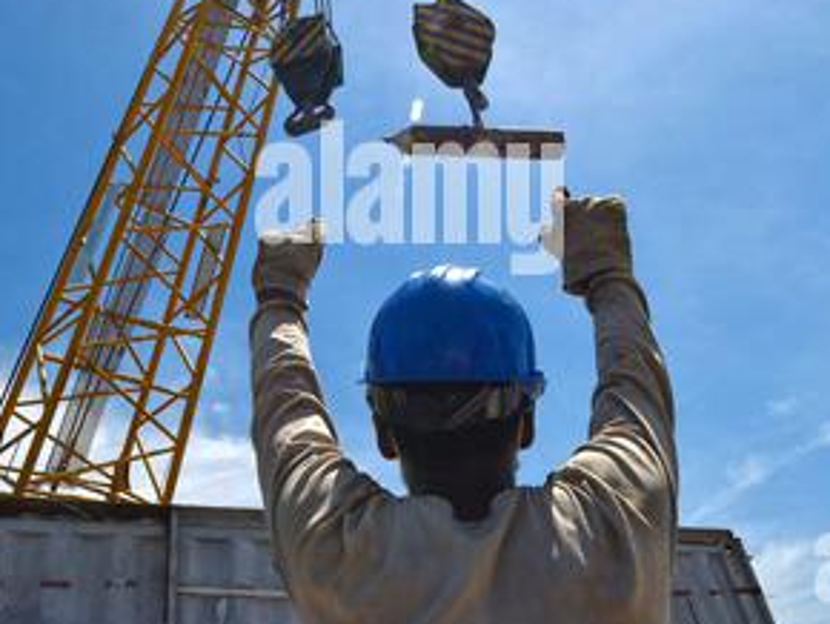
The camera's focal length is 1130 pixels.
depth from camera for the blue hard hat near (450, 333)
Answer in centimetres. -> 148.0
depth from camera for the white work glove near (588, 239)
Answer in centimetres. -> 169.6
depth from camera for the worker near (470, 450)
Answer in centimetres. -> 140.6
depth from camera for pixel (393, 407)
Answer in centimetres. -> 146.0
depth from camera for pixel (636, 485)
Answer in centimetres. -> 131.4
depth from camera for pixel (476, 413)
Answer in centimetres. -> 143.1
